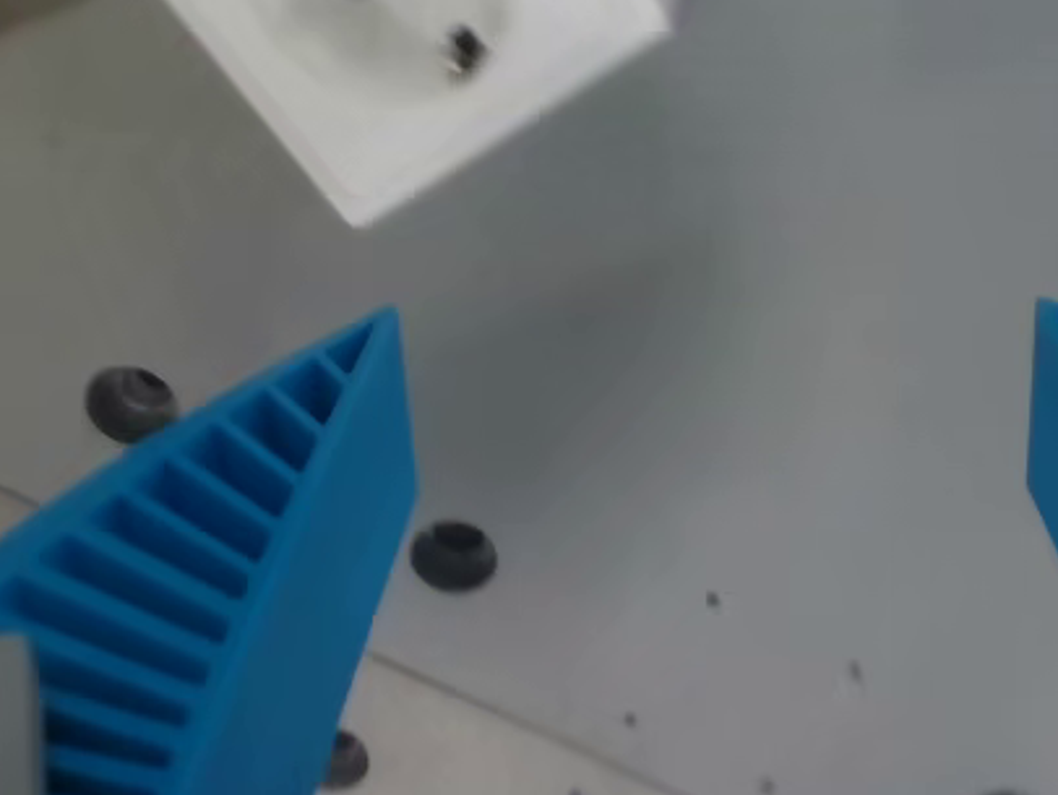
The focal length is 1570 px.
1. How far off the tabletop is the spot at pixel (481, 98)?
0.050 meters
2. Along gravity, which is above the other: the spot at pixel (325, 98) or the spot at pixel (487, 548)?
the spot at pixel (325, 98)
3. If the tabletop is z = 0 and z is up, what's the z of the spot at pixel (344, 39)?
0.040 meters
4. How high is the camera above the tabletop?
0.279 meters
